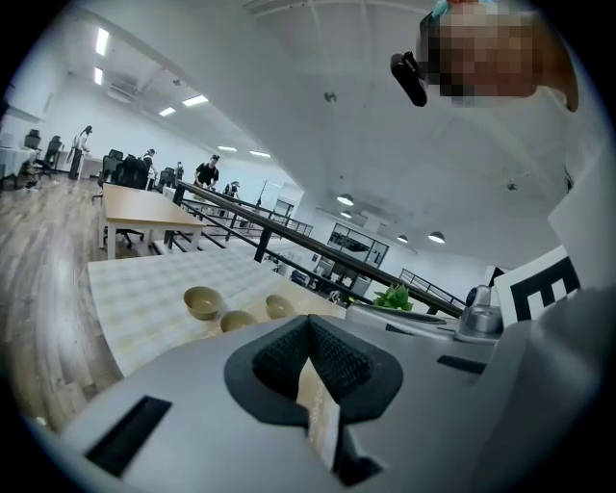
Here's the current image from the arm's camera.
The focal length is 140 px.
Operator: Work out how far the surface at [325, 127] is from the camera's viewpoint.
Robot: 250 centimetres
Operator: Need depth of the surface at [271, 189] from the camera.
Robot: 495 centimetres
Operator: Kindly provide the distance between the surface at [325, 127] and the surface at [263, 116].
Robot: 131 centimetres
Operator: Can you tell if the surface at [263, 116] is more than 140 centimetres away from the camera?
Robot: yes
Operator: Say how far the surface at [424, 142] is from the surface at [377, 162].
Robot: 121 centimetres
